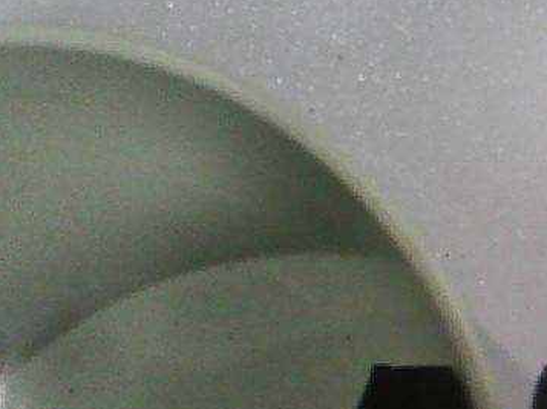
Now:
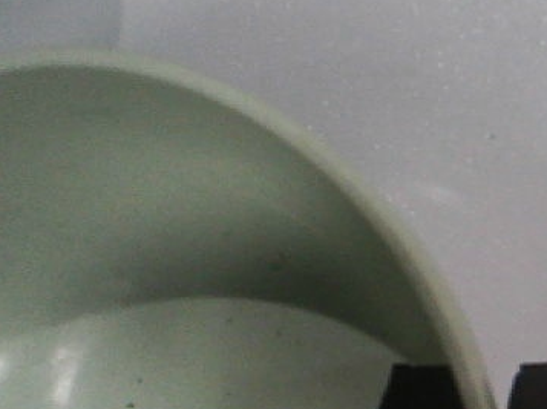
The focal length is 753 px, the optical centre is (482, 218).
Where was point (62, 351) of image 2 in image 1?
out of view
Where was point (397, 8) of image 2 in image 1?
out of view
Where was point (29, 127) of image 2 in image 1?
out of view
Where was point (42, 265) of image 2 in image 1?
out of view
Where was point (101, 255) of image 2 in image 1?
out of view
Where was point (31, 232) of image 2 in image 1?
out of view
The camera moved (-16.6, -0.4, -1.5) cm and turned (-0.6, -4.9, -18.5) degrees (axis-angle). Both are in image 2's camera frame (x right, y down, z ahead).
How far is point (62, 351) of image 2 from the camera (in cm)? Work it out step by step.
Match in image 1: out of view, so can't triangulate
Depth by eye ≈ 16.1 cm
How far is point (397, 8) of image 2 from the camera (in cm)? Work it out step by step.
Match in image 1: out of view, so can't triangulate
Depth by eye ≈ 20.1 cm
